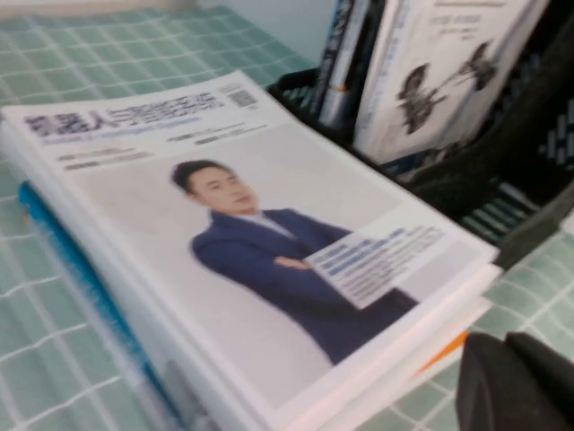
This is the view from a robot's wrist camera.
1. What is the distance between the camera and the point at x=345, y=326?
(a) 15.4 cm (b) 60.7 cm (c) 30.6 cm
c
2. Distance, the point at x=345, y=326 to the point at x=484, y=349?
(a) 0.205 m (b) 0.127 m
a
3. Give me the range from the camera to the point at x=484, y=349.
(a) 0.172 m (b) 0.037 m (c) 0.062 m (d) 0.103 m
d
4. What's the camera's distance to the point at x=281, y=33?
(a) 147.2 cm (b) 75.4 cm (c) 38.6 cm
b
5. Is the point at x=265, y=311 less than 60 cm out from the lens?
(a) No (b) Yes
b
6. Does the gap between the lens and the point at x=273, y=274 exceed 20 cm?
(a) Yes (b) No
a
